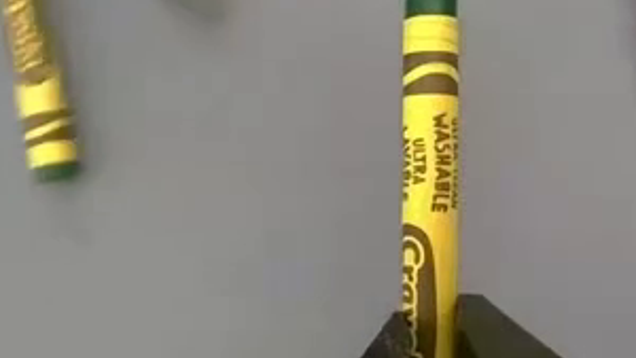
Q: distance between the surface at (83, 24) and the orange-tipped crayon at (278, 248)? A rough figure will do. orange-tipped crayon not found
Find the depth of the surface at (312, 176). A rough figure will do. 14 cm
Point to a green crayon. (427, 204)
Based on this photo, what's the distance between the surface at (246, 280) and the surface at (15, 164)? A rough figure will do. 6 cm
